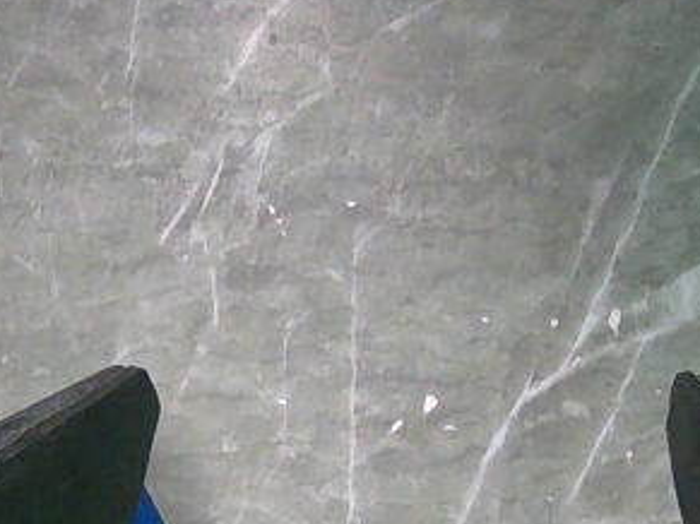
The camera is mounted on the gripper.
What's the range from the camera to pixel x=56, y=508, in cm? 11.9 centimetres
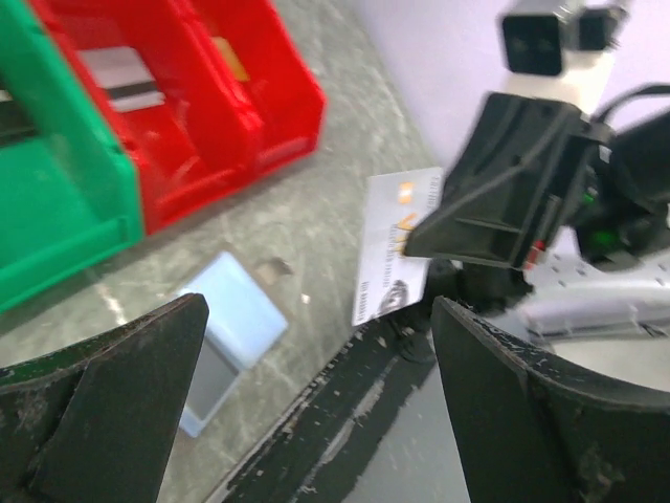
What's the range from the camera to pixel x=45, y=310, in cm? 29.2 centimetres
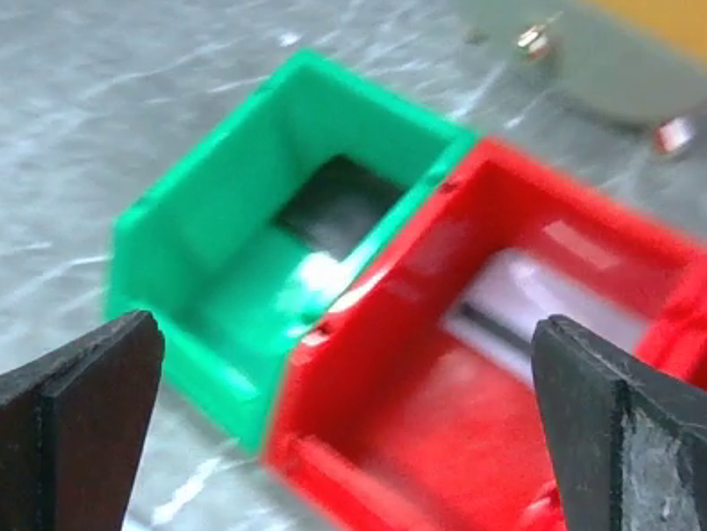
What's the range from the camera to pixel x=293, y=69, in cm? 38.1 centimetres
